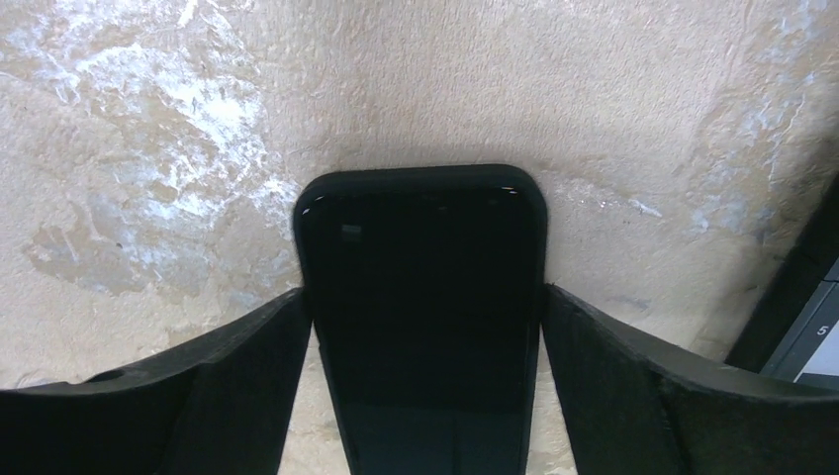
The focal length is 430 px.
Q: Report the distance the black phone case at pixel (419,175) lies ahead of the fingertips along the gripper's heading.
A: About 1.7 cm.
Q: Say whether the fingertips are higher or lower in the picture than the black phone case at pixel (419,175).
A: Lower.
